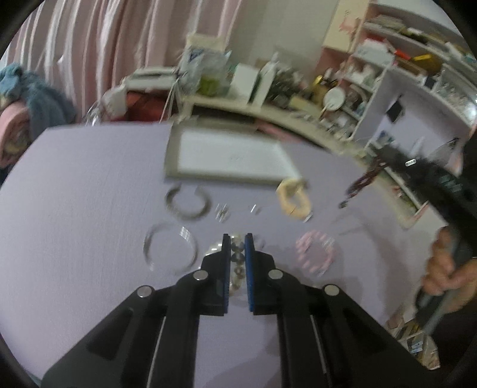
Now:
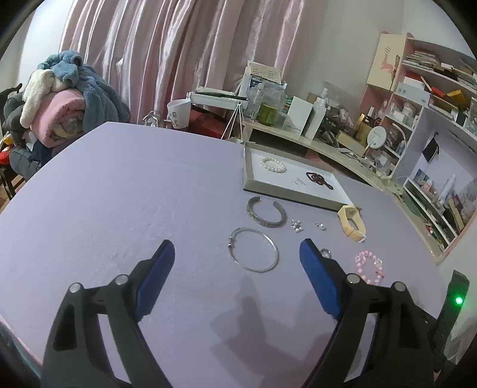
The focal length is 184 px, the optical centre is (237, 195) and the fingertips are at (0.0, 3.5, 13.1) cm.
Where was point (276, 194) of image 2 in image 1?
[204, 177]
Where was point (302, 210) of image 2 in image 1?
[233, 192]
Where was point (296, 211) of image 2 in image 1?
[225, 194]
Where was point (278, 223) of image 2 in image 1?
[200, 212]
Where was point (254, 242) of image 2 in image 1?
[171, 239]
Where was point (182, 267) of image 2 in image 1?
[91, 276]
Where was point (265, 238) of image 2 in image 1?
[183, 232]
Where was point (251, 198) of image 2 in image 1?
[170, 190]
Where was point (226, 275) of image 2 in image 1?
[138, 282]
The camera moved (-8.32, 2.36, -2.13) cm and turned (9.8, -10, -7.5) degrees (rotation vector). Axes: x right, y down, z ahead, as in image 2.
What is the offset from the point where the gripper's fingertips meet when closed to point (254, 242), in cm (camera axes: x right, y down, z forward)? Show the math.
Same point in image 1: (171, 239)
Lens distortion: too large to triangulate
Depth ~ 25.2 cm
Right of the camera ~ 2.3 cm
Down from the camera ~ 6.7 cm
Offset = (right, down, depth) - fingertips = (2.3, 6.7, 25.2) - (0.0, 3.5, 13.1) = (2.3, 3.2, 12.1) cm
Between the fingers? no
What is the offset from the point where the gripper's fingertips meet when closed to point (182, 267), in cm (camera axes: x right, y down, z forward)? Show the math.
Same point in image 1: (91, 276)
Lens distortion: too large to triangulate
Depth ~ 19.3 cm
Right of the camera ~ -6.3 cm
Down from the camera ~ 8.3 cm
Offset = (right, down, depth) - fingertips = (-6.3, 8.3, 19.3) - (0.0, 3.5, 13.1) = (-6.3, 4.8, 6.2) cm
Between the fingers? no
